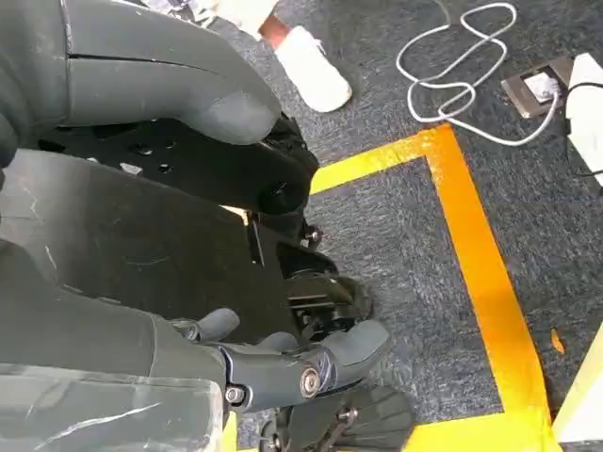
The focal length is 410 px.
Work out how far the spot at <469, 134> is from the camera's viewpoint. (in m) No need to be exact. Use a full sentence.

From the lens, the spot at <469, 134> is about 0.82 m away.

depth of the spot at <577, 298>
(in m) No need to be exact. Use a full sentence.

From the viewpoint of this photo, the spot at <577, 298> is 0.62 m away.

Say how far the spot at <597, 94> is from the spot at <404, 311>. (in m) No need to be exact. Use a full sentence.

Measured point to point, the spot at <597, 94> and the spot at <404, 311> are 0.43 m apart.

